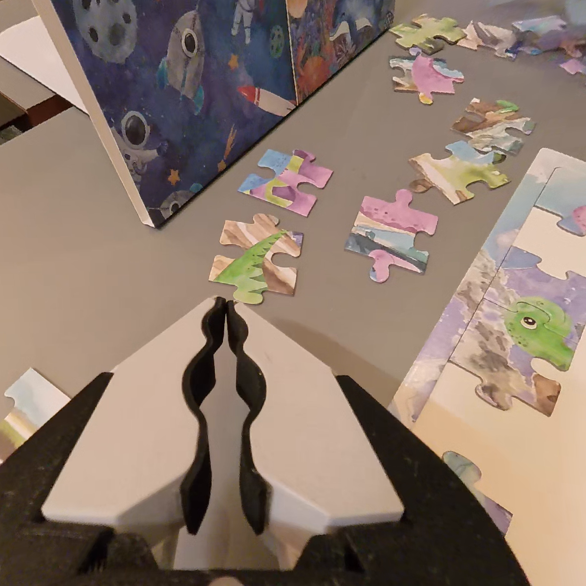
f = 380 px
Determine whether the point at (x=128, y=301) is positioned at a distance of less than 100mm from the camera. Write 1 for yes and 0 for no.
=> 0
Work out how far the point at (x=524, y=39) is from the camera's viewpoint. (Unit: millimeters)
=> 391mm
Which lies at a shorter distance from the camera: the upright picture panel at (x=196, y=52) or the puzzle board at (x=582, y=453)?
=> The puzzle board
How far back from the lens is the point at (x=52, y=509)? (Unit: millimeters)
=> 54mm
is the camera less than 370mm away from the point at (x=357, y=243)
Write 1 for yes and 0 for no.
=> 1
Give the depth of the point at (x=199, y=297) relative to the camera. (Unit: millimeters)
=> 198mm
